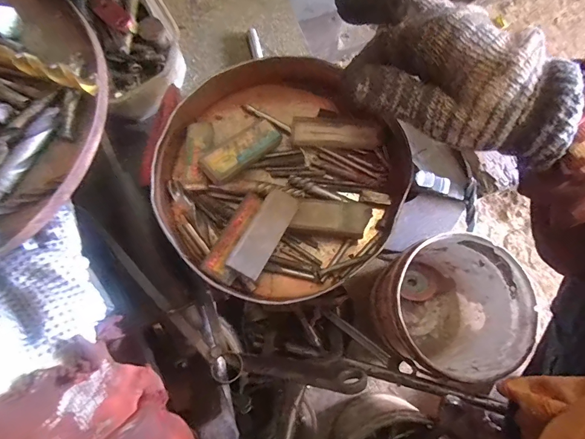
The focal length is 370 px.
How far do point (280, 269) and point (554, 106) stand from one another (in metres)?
0.219

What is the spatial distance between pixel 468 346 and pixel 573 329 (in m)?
0.245

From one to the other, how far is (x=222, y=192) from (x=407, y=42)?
7.32 inches

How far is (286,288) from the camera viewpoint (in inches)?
12.40

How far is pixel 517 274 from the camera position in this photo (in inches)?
20.57

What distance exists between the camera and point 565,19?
30.15 inches

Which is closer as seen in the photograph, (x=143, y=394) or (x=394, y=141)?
(x=143, y=394)

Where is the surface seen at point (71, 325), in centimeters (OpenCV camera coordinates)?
(-13.1, 6.2, 21.6)

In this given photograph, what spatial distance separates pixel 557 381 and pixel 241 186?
1.051 feet

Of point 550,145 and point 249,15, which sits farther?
point 249,15

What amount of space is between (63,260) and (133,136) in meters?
0.160

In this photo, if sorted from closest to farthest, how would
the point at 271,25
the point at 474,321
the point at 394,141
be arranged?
the point at 394,141, the point at 271,25, the point at 474,321

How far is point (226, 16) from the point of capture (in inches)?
16.79

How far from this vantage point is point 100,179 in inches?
13.25

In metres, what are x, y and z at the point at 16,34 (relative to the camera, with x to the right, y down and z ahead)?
(-0.189, -0.126, 0.251)

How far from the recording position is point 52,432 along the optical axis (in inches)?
7.43

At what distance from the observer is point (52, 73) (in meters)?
0.221

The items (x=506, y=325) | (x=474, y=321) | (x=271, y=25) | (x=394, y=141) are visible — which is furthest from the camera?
(x=474, y=321)

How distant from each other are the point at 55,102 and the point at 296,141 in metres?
0.186

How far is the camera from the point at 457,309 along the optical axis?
659 mm

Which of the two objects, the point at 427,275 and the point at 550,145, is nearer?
the point at 550,145

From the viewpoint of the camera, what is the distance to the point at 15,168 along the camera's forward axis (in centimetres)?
22.0

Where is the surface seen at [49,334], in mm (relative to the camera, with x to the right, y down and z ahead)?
(-137, 64, 206)
